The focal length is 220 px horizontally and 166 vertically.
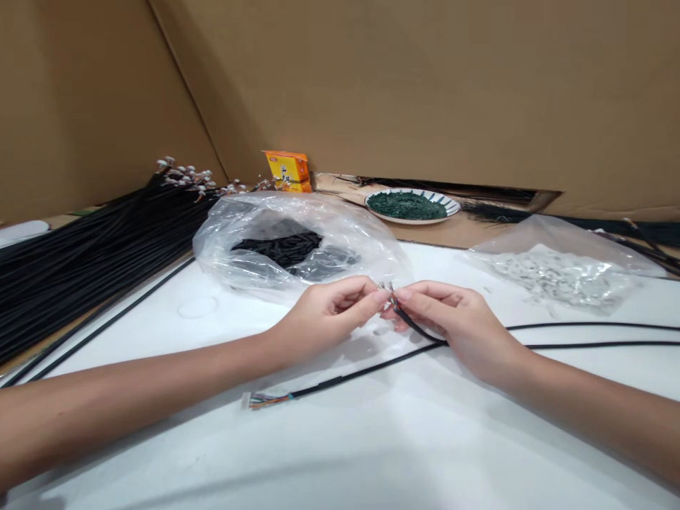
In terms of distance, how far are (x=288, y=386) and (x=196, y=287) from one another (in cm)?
19.5

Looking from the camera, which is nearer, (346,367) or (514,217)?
(346,367)

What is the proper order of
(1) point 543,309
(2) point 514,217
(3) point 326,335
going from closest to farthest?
(3) point 326,335, (1) point 543,309, (2) point 514,217

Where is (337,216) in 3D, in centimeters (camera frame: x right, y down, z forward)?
(-0.2, -6.0, 26.7)

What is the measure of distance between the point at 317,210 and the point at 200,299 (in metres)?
0.195

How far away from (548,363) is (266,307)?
9.98 inches

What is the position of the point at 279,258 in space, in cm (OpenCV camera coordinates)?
(-8.0, 0.6, 30.4)

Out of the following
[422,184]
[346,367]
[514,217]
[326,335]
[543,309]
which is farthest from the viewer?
[422,184]

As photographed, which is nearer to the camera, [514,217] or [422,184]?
[514,217]

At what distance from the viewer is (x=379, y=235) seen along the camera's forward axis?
11.15 inches

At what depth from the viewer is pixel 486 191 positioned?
0.511 m

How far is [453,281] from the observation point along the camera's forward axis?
0.932ft

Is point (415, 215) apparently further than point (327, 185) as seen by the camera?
No

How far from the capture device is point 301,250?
0.331m

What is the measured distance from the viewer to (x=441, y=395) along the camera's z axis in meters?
0.168

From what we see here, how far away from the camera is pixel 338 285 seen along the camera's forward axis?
178 mm

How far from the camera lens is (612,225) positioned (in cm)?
36.0

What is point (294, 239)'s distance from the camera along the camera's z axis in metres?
0.351

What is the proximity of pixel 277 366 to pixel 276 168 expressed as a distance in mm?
467

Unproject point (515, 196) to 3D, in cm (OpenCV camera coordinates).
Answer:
(38.7, -17.3, 46.9)

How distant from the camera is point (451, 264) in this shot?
1.008 ft

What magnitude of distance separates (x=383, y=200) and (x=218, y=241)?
0.331 m

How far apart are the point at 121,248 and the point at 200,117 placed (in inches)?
15.76
